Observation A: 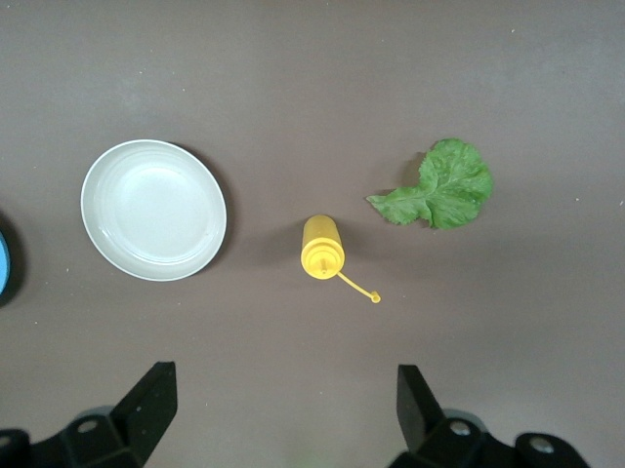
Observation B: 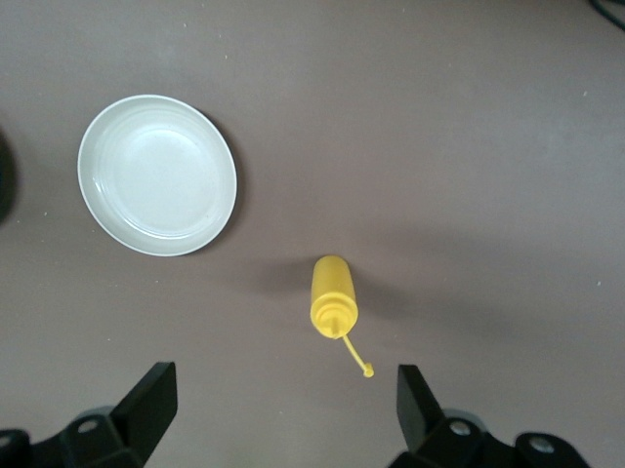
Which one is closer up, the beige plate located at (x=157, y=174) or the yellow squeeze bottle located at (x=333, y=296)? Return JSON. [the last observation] {"answer": "yellow squeeze bottle"}
